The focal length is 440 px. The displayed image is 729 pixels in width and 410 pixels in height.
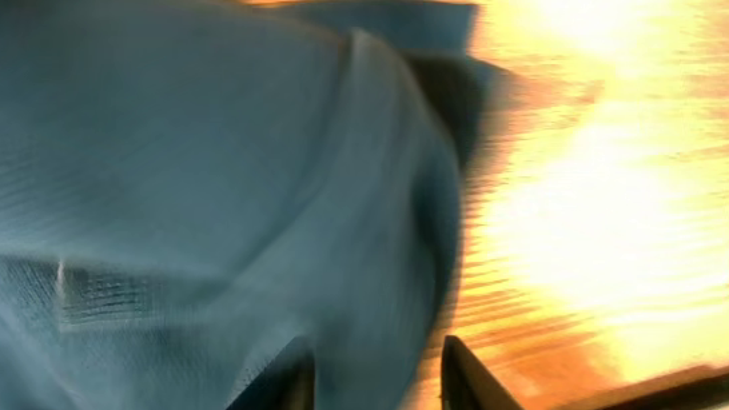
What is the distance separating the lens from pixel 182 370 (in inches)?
9.74

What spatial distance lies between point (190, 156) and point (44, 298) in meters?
0.100

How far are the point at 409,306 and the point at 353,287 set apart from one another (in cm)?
3.9

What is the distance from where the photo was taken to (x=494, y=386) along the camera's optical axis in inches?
2.67

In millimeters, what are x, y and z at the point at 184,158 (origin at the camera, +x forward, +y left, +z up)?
(201, 82, 21)

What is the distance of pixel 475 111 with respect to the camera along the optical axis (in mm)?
225

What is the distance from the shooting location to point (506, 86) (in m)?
0.223

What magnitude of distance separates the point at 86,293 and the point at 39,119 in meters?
0.085

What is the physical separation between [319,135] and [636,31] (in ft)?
0.585

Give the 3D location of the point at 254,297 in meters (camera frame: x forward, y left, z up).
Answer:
(0.238, 0.060, -0.050)

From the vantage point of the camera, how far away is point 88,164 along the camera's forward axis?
19.3 cm

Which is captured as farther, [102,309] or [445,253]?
[445,253]

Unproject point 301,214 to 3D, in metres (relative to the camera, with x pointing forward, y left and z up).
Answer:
(0.223, 0.032, -0.005)

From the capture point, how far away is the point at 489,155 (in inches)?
9.33

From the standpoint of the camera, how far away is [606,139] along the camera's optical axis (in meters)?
0.248

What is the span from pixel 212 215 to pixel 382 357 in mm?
134

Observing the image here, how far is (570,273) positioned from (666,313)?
10.8cm

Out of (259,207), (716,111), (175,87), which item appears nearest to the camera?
(175,87)

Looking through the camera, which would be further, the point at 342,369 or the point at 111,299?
the point at 342,369

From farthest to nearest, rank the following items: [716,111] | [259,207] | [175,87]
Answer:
1. [716,111]
2. [259,207]
3. [175,87]

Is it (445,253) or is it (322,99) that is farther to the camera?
(445,253)

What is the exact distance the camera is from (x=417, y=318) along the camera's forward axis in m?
0.264

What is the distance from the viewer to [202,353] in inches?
9.71
